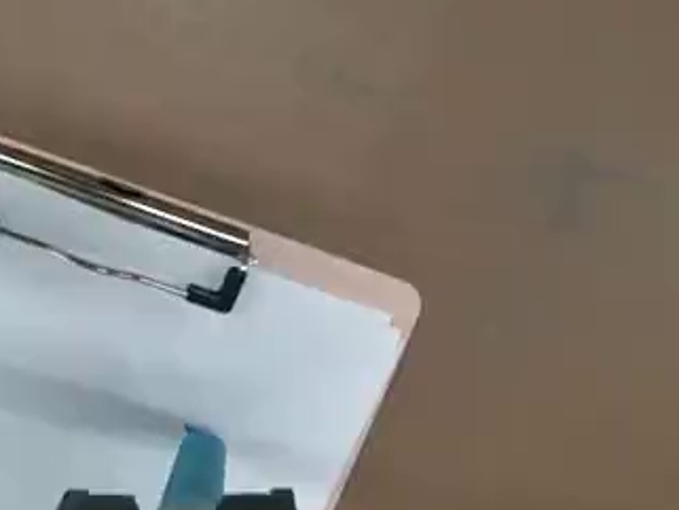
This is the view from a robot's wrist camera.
Input: Please tell me the depth of the surface at <290, 119> as seen from the camera. Answer in centimetres. Leave out the unit.
Output: 26.7
Input: Depth to the surface at <15, 305>, please. Answer in centimetres. Leave out the unit.
Output: 24.9
Input: From the camera, how far is the surface at <265, 111> in centimetres? Leave out the unit.
Output: 26.4
Input: Estimate the camera's range to the surface at <102, 445>. Answer in centimetres. Leave out the unit.
Output: 26.7
